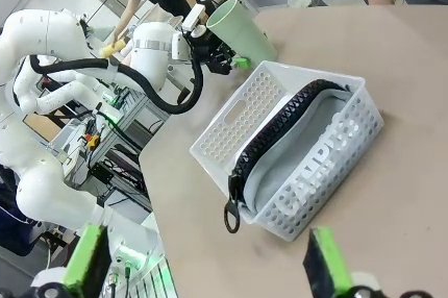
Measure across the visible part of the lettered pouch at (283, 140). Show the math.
True size: about 20.6 cm
Edges: (224, 214), (330, 82)
Size in pixels = sqrt((330 - 224)^2 + (214 - 82)^2) = 169 px
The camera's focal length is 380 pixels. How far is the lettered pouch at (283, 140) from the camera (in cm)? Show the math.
Depth = focal length * true size / size in pixels = 380 * 20.6 / 169 = 46.3 cm
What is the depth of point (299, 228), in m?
0.43
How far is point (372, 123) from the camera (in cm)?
41.9
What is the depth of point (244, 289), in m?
0.44
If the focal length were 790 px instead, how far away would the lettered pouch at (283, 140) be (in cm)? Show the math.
Depth = focal length * true size / size in pixels = 790 * 20.6 / 169 = 96.3 cm
